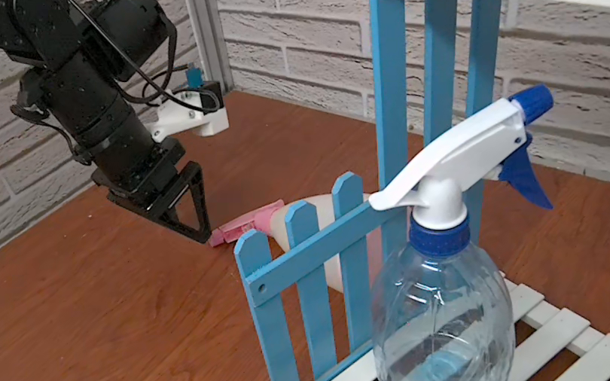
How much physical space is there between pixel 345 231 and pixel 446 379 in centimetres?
10.6

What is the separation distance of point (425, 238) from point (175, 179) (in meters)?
0.25

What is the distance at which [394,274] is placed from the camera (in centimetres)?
32.4

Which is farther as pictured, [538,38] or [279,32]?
[279,32]

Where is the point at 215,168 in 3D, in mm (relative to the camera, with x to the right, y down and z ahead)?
(-128, -27, 699)

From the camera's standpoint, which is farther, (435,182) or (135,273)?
(135,273)

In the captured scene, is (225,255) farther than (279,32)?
No

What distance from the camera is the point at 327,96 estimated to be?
0.79m

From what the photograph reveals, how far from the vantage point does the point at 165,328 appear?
47.6 centimetres

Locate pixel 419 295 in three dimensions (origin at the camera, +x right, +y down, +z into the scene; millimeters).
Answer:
(65, 60, 313)

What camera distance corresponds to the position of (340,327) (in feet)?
1.48

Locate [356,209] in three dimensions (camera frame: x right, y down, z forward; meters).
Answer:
(0.030, 0.013, 0.335)

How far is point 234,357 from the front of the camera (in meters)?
0.44

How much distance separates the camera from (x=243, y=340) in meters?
0.45

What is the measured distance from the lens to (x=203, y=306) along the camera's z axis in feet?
1.62

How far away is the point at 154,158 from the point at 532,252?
353 millimetres

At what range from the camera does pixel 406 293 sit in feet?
1.04

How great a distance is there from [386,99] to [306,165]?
0.36m

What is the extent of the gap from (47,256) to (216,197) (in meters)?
0.23

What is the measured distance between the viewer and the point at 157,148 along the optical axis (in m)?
0.46

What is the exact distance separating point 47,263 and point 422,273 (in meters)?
0.47

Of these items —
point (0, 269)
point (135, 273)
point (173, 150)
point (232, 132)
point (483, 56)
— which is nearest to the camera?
point (483, 56)

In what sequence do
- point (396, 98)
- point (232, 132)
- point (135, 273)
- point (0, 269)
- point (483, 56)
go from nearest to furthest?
point (396, 98) < point (483, 56) < point (135, 273) < point (0, 269) < point (232, 132)
